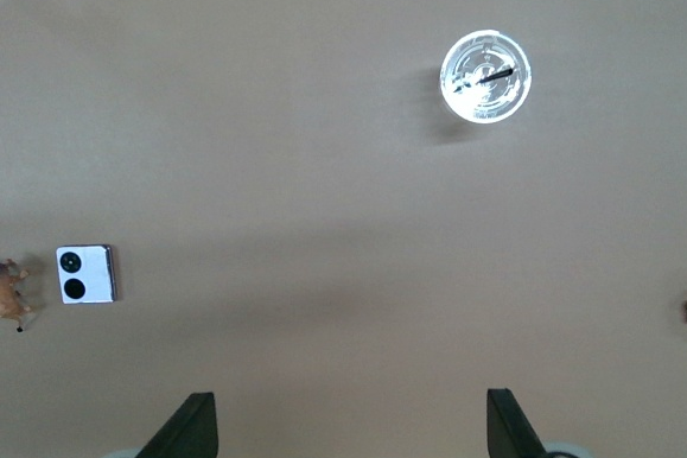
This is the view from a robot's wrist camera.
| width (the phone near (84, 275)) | 8 centimeters. |
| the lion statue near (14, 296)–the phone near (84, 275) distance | 12 centimeters. |
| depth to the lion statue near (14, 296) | 68 centimeters. |
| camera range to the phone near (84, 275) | 67 centimeters. |
